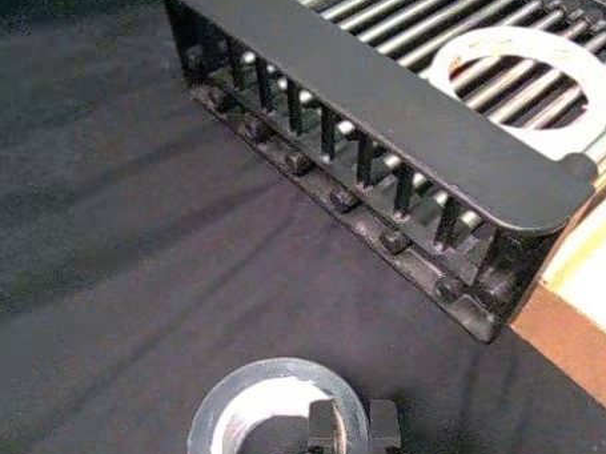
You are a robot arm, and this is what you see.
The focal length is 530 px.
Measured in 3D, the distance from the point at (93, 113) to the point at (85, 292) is 0.120 m.
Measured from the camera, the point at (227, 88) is 0.286 m away.
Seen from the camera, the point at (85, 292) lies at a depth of 0.233 m.
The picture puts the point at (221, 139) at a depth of 0.287 m.
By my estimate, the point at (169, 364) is 0.209 m from the camera.
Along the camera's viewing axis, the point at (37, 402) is 0.203 m out.
